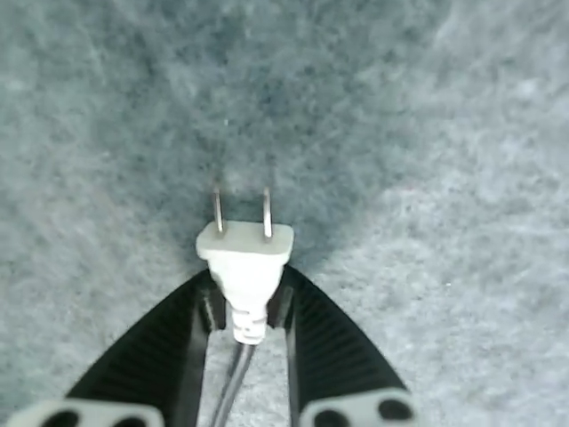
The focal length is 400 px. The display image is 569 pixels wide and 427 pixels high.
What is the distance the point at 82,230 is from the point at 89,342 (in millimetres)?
48

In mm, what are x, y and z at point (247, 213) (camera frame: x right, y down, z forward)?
(-9, 1, 111)

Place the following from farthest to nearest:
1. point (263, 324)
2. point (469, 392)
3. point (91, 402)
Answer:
point (469, 392) > point (263, 324) > point (91, 402)

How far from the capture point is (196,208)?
0.366 feet

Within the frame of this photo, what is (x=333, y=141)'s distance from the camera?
10.0 centimetres

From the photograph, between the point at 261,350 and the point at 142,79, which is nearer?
the point at 142,79

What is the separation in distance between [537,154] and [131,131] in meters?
0.100

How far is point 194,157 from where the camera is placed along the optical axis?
0.342ft

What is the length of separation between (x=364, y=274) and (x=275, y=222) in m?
0.032

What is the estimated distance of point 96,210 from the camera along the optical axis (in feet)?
0.374

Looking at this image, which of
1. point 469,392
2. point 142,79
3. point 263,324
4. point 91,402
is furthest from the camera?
point 469,392

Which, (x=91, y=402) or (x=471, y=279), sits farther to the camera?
(x=471, y=279)

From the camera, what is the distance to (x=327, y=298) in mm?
107

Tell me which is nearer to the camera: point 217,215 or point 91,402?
point 91,402

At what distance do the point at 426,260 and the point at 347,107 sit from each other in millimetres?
51

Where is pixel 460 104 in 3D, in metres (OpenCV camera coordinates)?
(0.042, -0.024, 0.094)

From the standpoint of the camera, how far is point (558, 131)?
0.314 ft

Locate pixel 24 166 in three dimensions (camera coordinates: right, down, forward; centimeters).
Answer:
(-6.8, -1.1, 10.8)

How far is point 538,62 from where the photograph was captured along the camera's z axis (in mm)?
88

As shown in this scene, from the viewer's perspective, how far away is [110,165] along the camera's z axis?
0.350 ft

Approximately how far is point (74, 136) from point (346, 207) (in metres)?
0.073

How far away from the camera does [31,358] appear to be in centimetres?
14.9

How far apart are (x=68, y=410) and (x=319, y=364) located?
49 mm
